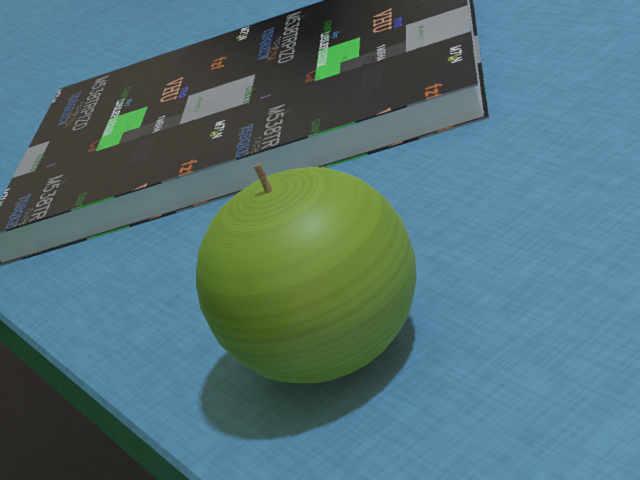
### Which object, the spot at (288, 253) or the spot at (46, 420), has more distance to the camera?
spot at (46, 420)

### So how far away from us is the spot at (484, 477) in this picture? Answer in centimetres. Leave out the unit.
36.9

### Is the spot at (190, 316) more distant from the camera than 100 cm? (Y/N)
N

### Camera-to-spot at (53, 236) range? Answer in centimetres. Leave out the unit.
59.8

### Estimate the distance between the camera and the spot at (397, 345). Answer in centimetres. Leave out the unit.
43.8

